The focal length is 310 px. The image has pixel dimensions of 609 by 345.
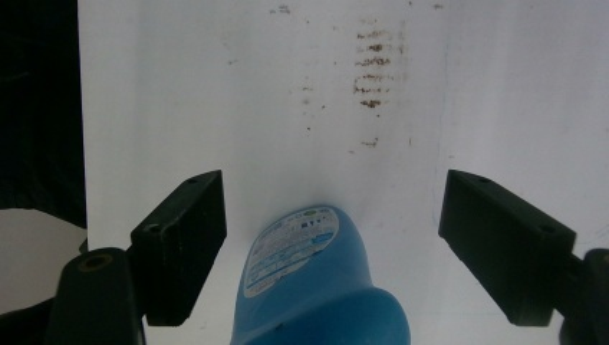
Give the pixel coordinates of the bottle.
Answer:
(316, 286)

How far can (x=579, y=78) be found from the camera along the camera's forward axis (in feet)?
0.864

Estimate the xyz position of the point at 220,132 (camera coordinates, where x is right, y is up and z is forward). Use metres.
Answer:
(-0.070, 0.033, 0.260)

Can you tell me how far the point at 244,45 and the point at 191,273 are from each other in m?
0.215

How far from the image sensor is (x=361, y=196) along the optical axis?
0.272m

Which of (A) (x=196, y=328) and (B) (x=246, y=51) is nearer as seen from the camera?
(B) (x=246, y=51)

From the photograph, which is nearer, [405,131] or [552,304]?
[552,304]

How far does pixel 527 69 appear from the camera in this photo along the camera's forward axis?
261 millimetres

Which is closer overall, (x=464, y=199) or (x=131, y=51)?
(x=464, y=199)

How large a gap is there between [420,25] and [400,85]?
0.165ft

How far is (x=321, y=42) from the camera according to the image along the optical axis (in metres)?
0.253

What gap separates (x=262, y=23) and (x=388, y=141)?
0.142 m

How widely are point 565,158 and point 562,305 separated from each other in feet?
0.889

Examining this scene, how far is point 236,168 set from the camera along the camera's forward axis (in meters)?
0.265

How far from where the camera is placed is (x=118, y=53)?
0.250 metres

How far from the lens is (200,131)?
26.0cm

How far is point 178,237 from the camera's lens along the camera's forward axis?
0.073m

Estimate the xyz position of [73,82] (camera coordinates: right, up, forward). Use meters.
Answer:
(-0.263, 0.102, 0.354)
